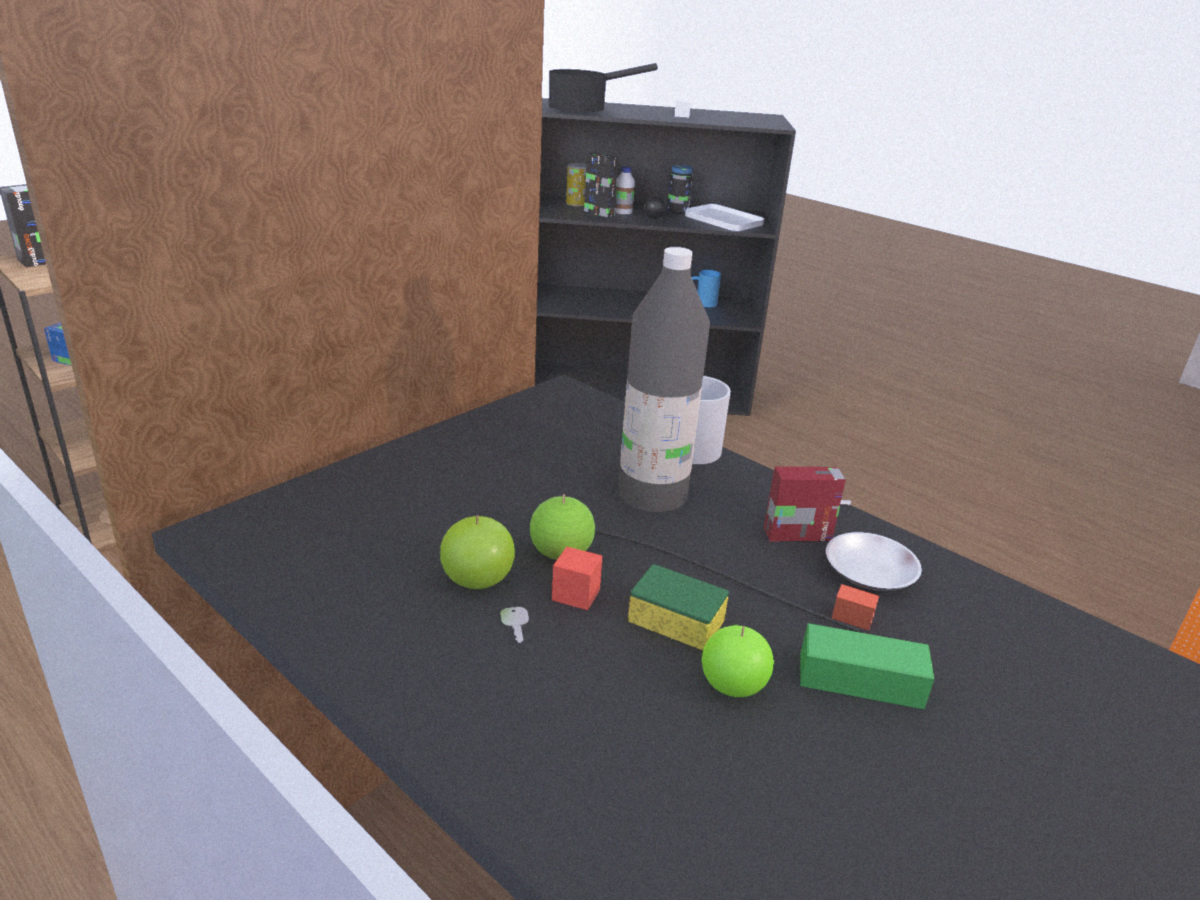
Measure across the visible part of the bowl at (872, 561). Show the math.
Actual size ~ 10.2 cm
Opposite edges: (827, 546), (918, 577)
Size in pixels = sqrt((918 - 827)**2 + (577 - 546)**2) = 96 px
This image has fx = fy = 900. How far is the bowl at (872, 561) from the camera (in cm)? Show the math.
Distance from the camera = focal length * actual size / size in pixels = 900 * 10.2 / 96 = 95.6 cm
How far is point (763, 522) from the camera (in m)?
1.09
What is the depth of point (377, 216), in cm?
115.0
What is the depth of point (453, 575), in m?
0.92
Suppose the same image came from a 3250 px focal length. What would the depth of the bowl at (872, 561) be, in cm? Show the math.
Distance from the camera = focal length * actual size / size in pixels = 3250 * 10.2 / 96 = 345.3 cm
